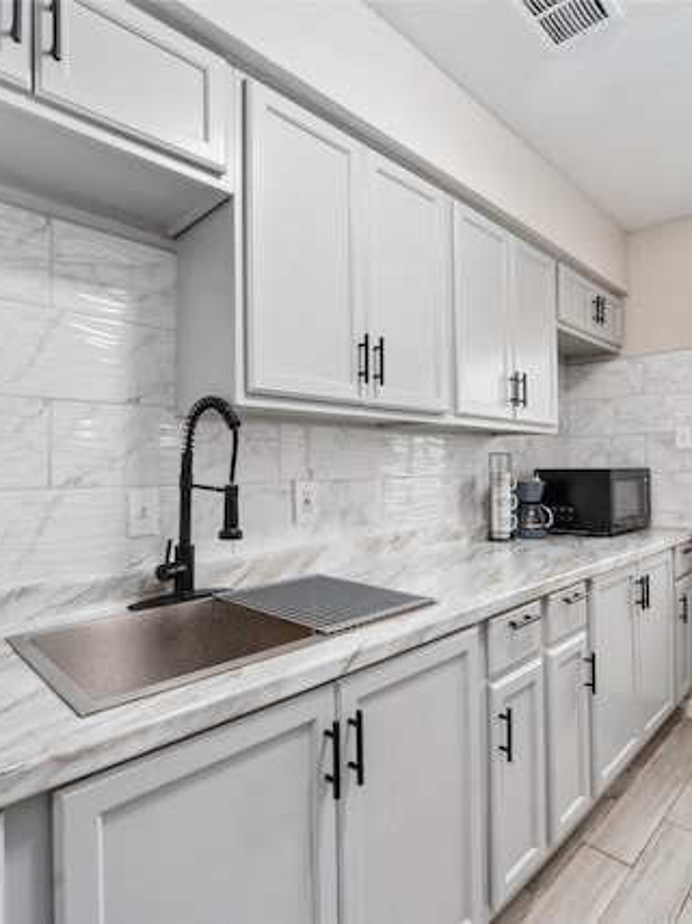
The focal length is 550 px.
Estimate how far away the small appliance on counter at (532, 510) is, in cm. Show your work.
Edge pixels: (534, 476), (533, 537)
Actual span ~ 28.8 cm
Span in the image = sqrt((534 - 533)**2 + (537 - 476)**2) = 61 px
Depth = focal length * actual span / span in the image = 550 * 28.8 / 61 = 259.7 cm
